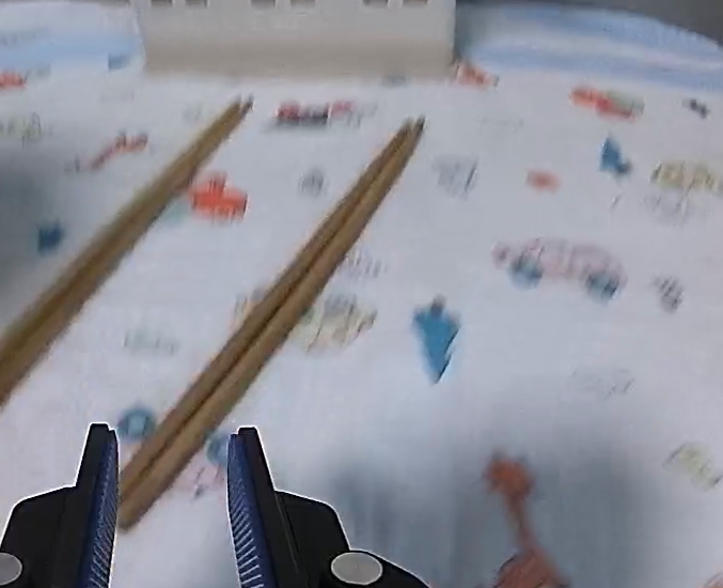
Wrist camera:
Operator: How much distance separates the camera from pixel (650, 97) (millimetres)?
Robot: 367 millimetres
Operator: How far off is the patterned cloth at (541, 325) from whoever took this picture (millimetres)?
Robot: 243 millimetres
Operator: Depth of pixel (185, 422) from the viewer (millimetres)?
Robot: 203 millimetres
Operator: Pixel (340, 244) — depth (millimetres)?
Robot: 262 millimetres
